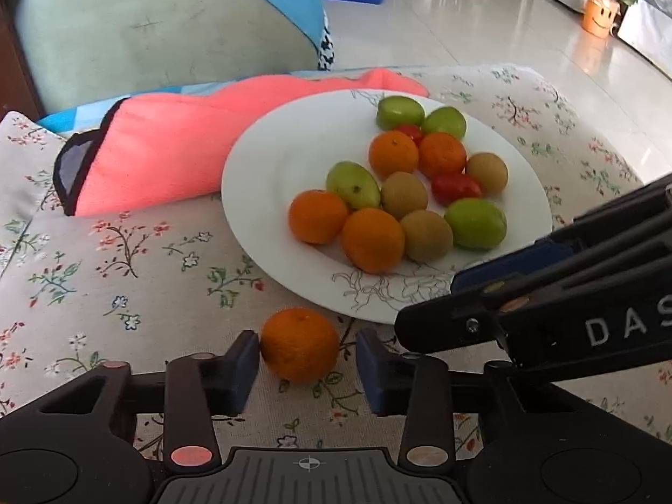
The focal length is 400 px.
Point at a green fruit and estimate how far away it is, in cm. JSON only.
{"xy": [479, 225], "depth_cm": 20.1}
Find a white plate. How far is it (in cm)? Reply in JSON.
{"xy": [287, 152], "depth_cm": 26.3}
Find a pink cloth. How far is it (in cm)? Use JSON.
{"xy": [164, 150], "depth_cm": 25.2}
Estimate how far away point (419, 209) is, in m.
0.22
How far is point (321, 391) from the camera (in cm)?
17.0
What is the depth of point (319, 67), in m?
0.43
